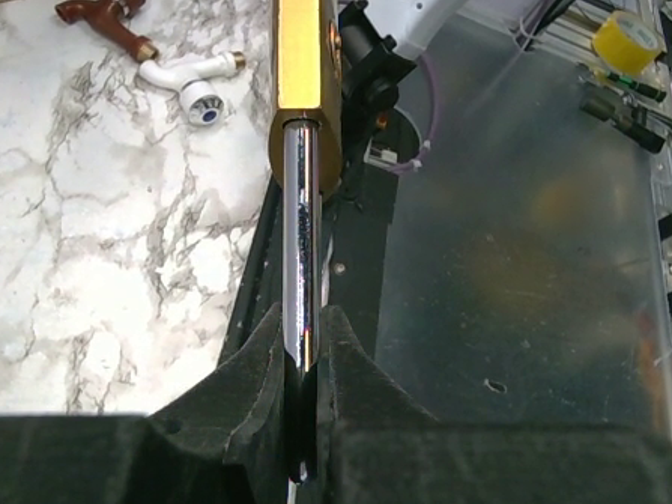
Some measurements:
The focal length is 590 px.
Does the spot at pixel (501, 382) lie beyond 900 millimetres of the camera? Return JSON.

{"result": false}

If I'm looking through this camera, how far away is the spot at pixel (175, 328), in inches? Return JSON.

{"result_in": 20.2}

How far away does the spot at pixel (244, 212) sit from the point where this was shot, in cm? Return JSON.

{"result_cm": 58.4}

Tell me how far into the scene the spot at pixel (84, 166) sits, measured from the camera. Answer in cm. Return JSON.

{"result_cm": 54.6}

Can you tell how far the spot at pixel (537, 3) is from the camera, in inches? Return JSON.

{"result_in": 32.1}

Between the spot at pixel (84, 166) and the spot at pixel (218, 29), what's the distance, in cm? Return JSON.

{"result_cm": 23.6}

